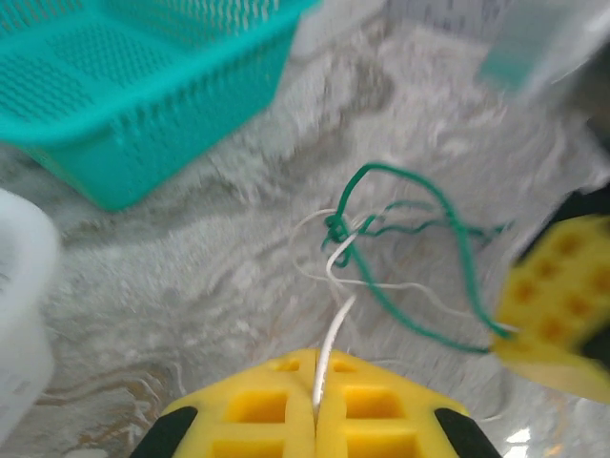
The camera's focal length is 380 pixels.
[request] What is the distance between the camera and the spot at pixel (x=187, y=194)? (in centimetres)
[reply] Looks like 29.4 cm.
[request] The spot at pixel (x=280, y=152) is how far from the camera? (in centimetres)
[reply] Its depth is about 33.2 cm.
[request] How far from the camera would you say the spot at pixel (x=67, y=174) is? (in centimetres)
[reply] It's 22.3 cm away.
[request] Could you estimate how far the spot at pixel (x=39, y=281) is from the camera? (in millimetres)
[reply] The depth is 128 mm.
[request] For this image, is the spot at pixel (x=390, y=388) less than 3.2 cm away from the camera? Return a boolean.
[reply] false
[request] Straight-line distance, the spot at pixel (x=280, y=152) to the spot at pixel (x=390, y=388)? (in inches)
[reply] About 11.1 in apart.
